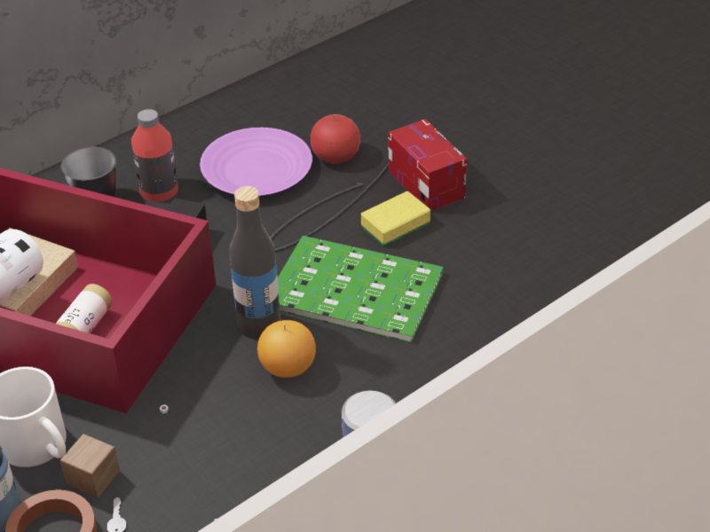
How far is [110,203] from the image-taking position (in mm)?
1802

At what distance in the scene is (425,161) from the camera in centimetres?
192.7

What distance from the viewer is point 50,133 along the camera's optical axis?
216.8 cm

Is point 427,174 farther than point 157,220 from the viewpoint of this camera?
Yes

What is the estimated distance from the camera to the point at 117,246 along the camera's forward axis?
1855 millimetres

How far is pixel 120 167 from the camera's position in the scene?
205.8cm

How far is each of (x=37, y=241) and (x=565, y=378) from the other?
0.819m

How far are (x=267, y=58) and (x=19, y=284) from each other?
83.1 cm

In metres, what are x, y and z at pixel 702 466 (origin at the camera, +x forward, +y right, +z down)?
(1.935, 0.519, 0.300)

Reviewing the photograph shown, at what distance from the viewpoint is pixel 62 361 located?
164.9 centimetres

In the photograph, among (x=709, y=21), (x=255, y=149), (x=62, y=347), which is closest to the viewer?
(x=62, y=347)

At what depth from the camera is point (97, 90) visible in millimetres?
2186

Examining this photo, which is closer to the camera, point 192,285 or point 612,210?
point 192,285

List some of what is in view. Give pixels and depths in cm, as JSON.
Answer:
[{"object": "book", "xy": [357, 288], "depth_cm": 181.8}, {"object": "cup", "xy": [91, 170], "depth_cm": 198.8}]

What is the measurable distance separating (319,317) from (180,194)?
0.358m

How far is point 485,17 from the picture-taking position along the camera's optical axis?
2.369 metres

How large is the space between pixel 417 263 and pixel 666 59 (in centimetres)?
70.0

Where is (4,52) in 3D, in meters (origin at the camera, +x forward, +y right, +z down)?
(2.028, -0.548, -0.334)
